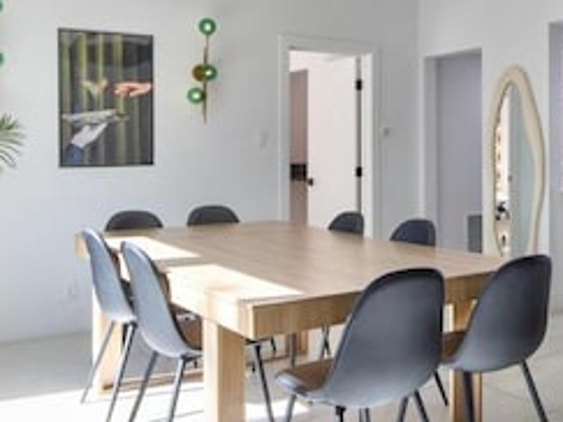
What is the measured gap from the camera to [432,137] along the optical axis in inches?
252

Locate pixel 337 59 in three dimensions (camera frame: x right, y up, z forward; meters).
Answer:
(0.51, 1.36, 6.62)

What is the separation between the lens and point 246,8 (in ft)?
18.5

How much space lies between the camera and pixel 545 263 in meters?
2.43

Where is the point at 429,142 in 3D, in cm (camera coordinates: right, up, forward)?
(130, 60, 638)

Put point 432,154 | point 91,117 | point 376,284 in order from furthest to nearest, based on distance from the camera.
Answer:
1. point 432,154
2. point 91,117
3. point 376,284

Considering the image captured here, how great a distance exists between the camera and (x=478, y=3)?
571cm

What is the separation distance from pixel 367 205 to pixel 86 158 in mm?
2287

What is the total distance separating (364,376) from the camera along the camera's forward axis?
221 cm

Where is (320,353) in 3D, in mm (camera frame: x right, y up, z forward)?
(247, -796, 4353)

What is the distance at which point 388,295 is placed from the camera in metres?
2.12

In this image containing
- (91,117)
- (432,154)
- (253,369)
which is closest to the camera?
(253,369)

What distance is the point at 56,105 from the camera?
5.09 metres

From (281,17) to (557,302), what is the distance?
3008mm

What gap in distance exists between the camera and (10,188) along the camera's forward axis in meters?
5.02

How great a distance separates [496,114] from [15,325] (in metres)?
3.56

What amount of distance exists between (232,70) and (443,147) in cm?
207

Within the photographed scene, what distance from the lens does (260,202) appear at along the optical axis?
5799 mm

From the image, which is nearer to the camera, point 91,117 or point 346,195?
point 91,117

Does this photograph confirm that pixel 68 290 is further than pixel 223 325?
Yes

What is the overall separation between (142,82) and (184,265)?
8.69 feet

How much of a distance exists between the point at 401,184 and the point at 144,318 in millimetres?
3839

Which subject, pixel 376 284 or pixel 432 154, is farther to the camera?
pixel 432 154
